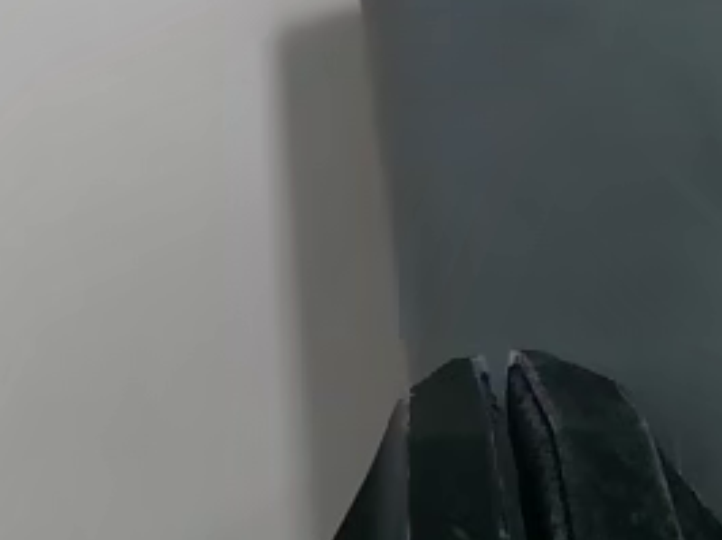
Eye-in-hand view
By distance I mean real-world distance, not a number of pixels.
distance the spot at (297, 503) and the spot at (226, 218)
47 millimeters.

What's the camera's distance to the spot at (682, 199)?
106 millimeters.

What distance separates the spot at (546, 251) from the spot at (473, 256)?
8 millimeters.

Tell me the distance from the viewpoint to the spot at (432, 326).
111 millimeters.

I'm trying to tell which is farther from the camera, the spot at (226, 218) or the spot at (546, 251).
The spot at (226, 218).

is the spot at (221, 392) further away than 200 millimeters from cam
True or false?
False.

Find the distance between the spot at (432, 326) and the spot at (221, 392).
46 millimeters.

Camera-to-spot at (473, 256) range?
112 millimeters.

